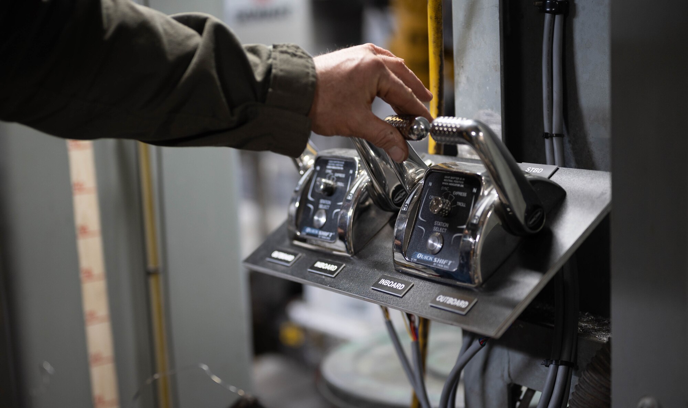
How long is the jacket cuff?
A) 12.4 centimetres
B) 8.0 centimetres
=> A)
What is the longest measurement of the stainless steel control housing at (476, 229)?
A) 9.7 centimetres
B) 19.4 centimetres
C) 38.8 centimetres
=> B)
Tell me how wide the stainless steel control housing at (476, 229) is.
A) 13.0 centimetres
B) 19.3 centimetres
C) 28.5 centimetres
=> A)
